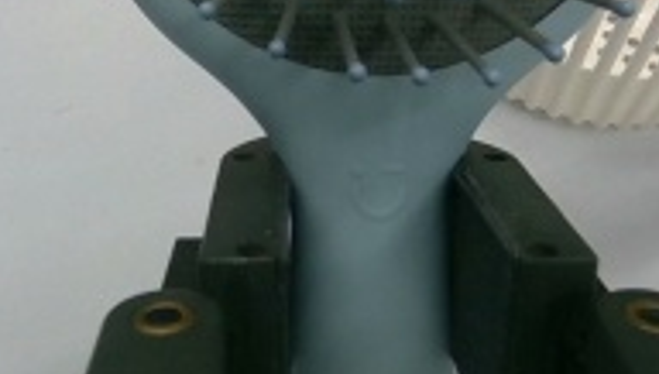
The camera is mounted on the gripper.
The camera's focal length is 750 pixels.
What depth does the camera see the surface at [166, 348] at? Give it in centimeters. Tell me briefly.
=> 6.7cm from the camera.
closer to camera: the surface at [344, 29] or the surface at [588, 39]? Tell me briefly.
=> Closer: the surface at [344, 29]
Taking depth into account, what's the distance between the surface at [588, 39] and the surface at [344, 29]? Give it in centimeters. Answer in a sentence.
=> It comes to 14.7cm.
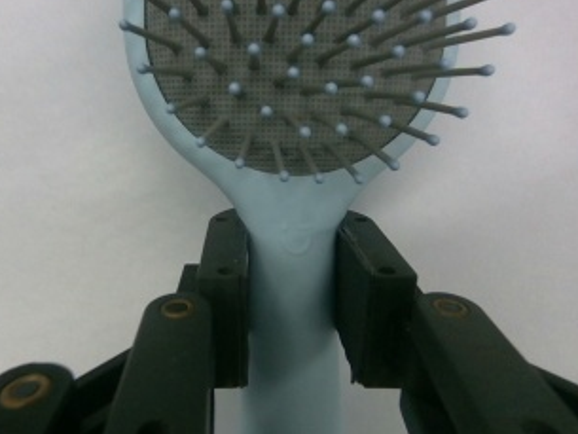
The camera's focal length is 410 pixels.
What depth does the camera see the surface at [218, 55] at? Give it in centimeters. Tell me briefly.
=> 7.8cm from the camera.
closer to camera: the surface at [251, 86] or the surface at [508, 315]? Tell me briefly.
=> Closer: the surface at [251, 86]
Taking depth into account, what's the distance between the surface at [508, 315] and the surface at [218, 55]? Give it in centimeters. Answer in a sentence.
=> It comes to 11.8cm.
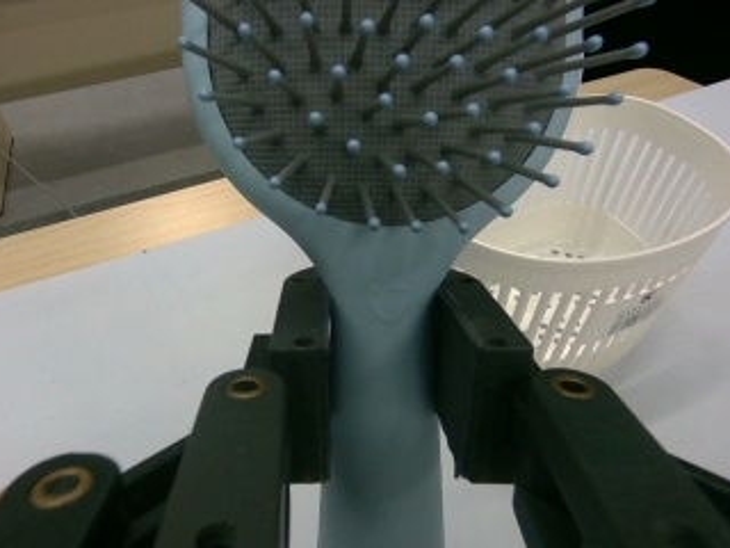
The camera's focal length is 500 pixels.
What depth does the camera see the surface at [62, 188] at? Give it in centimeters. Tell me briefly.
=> 164.6cm from the camera.
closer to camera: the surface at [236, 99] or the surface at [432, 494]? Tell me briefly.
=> Closer: the surface at [236, 99]
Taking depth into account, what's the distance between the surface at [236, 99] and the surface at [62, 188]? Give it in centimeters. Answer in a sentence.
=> It comes to 189.3cm.
